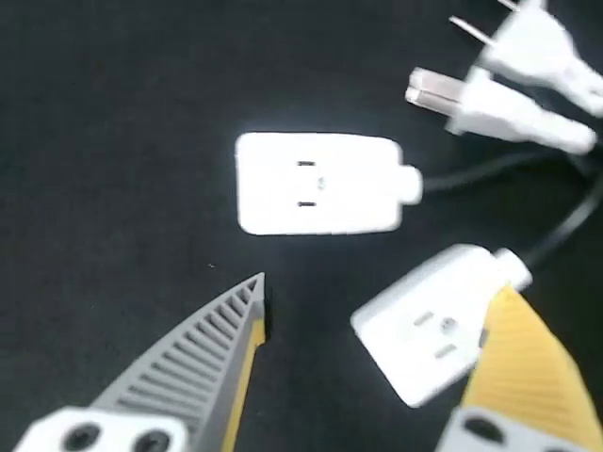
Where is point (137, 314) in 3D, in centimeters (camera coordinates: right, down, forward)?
(-5.4, 3.3, 15.0)

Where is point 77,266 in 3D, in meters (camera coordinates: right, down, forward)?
(-0.073, 0.016, 0.148)

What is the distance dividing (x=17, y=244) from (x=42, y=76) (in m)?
0.06

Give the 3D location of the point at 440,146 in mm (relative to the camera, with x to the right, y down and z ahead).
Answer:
(50, -25, 145)

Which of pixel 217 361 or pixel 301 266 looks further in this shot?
pixel 301 266

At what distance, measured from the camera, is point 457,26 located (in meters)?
0.14

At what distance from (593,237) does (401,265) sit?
0.217 ft

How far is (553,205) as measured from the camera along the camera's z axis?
146 millimetres

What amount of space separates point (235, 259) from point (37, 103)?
84 mm

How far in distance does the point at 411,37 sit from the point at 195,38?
7.1 centimetres

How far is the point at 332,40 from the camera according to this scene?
0.14m

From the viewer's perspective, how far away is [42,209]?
14.7 cm

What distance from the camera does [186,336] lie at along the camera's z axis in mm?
99

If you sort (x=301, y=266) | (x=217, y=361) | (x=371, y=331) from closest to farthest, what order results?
(x=217, y=361) → (x=371, y=331) → (x=301, y=266)

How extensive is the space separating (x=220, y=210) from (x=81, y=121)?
5.5 centimetres

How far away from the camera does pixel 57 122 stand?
0.14 metres

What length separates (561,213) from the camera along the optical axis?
0.480ft

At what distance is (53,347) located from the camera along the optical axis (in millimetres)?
151

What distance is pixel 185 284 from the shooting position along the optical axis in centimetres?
14.9

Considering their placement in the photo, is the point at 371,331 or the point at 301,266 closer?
the point at 371,331

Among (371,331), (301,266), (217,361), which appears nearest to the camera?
(217,361)

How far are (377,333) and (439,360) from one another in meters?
0.02

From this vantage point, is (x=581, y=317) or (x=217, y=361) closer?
(x=217, y=361)
